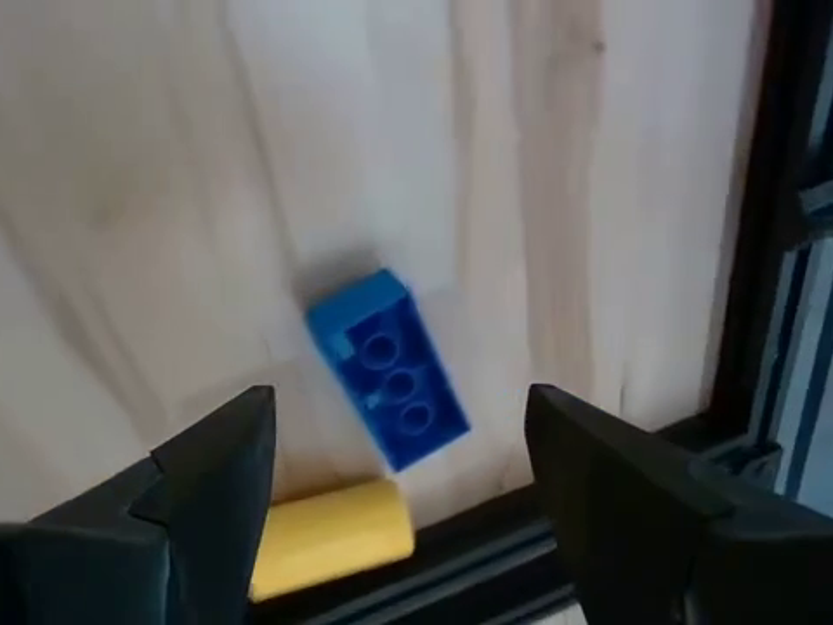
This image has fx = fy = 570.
The three-part move needed to put the fingertips on the yellow cylinder is 16mm to the left, 86mm down and 66mm forward.
The gripper's remaining advance to be level with the blue brick is 67mm.
